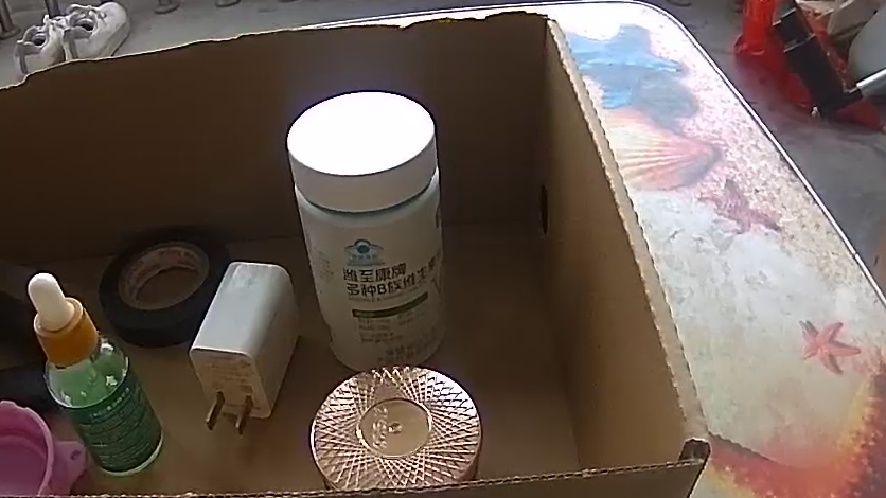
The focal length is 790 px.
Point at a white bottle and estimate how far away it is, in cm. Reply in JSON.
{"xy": [365, 166], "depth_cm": 24.3}
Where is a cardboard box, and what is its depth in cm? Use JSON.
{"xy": [0, 185], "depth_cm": 33.7}
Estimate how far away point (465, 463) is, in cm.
24.2
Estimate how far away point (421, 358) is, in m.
0.316
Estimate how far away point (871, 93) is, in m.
0.764
